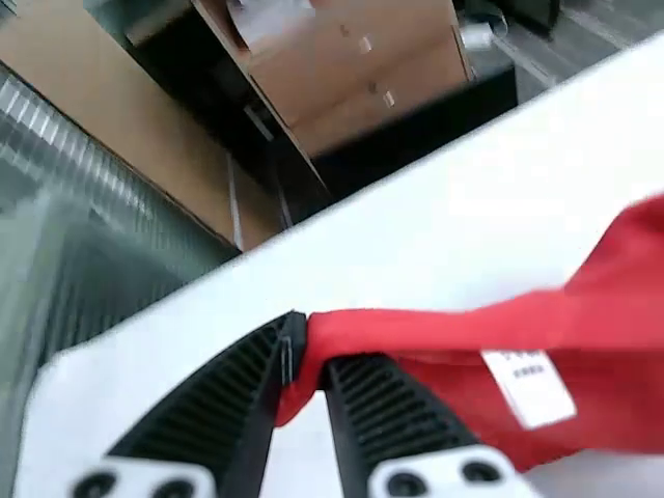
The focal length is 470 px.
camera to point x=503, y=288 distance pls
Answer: 38.0 centimetres.
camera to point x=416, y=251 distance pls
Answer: 42.7 centimetres.
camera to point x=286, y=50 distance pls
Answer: 131.6 centimetres.
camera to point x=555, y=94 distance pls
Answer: 45.4 centimetres.
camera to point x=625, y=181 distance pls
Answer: 38.6 centimetres.
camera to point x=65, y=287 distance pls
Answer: 79.0 centimetres.
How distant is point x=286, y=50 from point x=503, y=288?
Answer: 112.3 centimetres.
